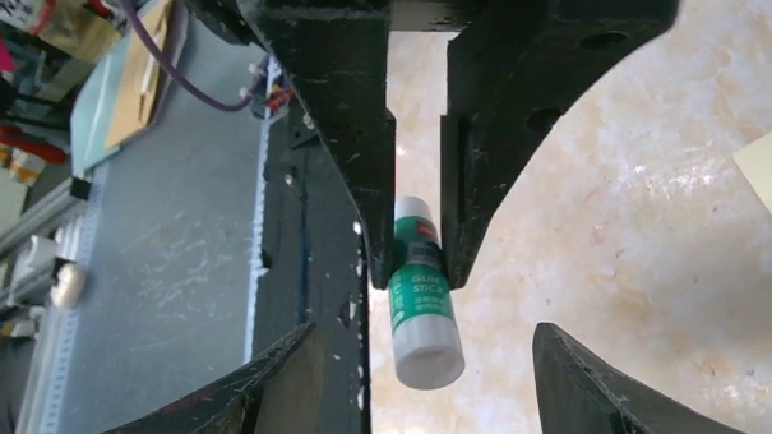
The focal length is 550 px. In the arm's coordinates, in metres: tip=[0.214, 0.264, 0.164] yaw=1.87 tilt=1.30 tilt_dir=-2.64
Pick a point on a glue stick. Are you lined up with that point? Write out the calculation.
Glue stick: at (429, 363)
Spot straight below the gripper: (430, 336)
Gap right in the picture ≈ -0.003 m
Gap up in the picture ≈ -0.006 m
Picture right, in the arm's axes = (cos(yaw), sin(yaw)) = (cos(1.87), sin(1.87)) = (-0.295, 0.956)
Picture up, in the arm's axes = (-sin(yaw), cos(yaw)) = (-0.956, -0.295)
Move = gap right * picture right + gap up * picture up = -0.003 * (-0.295, 0.956) + (-0.006) * (-0.956, -0.295) = (0.007, -0.001) m
Target = tip + move = (0.214, 0.264) + (0.007, -0.001) = (0.221, 0.263) m
Distance to move = sqrt(0.007^2 + (-0.001)^2) = 0.007 m
Lined up (within 0.02 m)? 0.007 < 0.02, so yes
